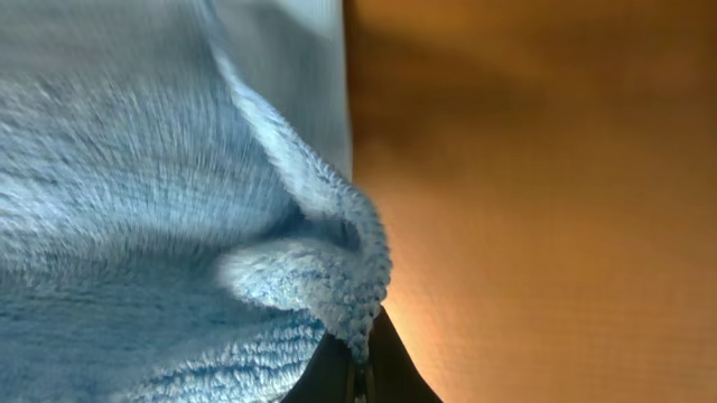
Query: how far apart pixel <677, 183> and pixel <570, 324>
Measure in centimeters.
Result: 7.7 centimeters or so.
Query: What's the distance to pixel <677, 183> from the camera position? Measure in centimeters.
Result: It's roughly 15.4 centimeters from the lens.
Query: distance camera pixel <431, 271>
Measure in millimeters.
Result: I'd estimate 182 millimeters.
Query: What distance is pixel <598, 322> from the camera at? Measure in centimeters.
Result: Approximately 16.7 centimeters.
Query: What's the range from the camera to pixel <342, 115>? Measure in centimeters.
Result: Estimated at 17.8 centimeters.
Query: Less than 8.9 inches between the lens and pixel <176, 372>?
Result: yep
